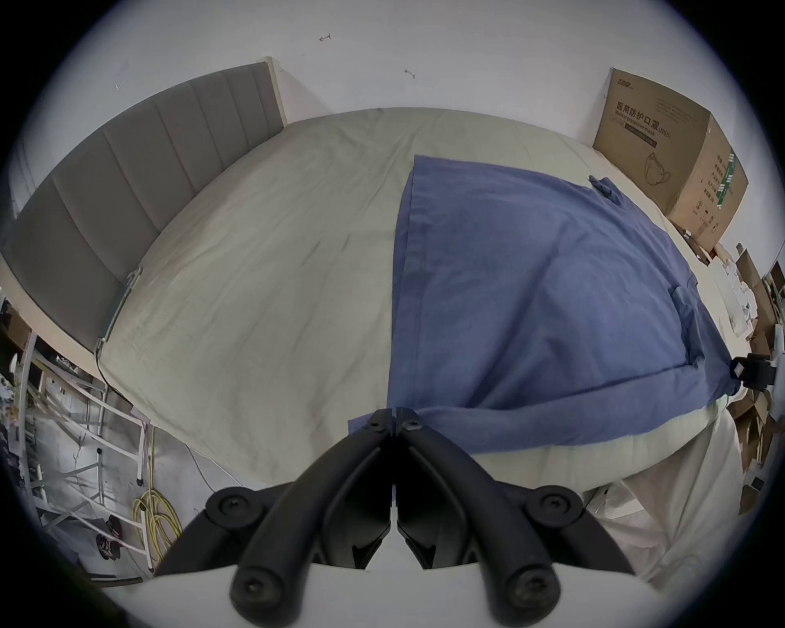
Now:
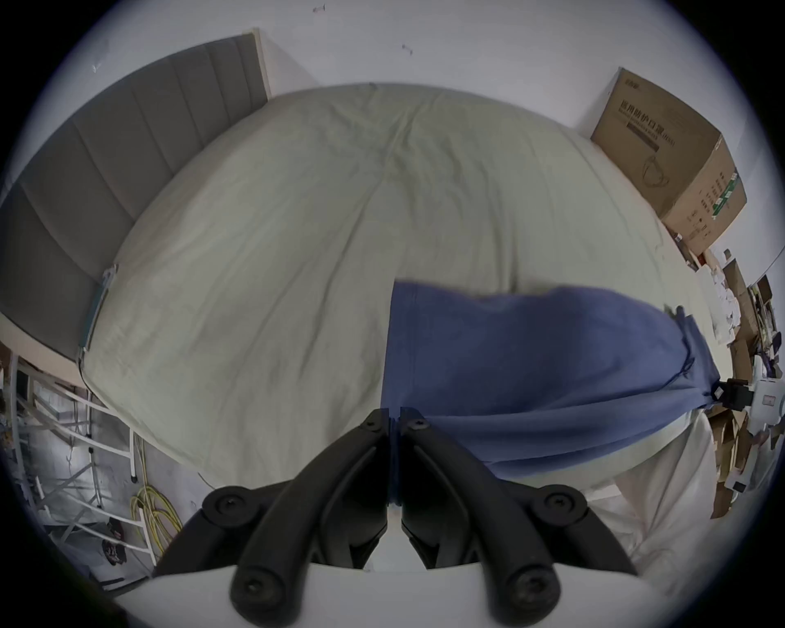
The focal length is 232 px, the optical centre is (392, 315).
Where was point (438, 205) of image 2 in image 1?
[434, 209]
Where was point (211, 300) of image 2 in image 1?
[224, 294]
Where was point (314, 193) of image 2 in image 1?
[321, 204]
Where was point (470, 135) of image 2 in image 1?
[468, 148]
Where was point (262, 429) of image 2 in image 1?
[256, 405]
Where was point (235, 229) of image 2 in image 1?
[250, 235]
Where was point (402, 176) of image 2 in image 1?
[401, 186]
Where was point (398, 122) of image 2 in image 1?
[401, 141]
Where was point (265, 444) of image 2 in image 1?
[257, 419]
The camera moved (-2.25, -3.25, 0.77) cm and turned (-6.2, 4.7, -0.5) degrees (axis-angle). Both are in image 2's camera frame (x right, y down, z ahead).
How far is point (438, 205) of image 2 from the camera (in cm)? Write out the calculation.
Same point in image 1: (434, 209)
Lens distortion: too large to triangulate
Depth by eye ≈ 25.1 cm
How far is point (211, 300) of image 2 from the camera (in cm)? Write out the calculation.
Same point in image 1: (224, 294)
Lens distortion: too large to triangulate
Depth by eye ≈ 18.9 cm
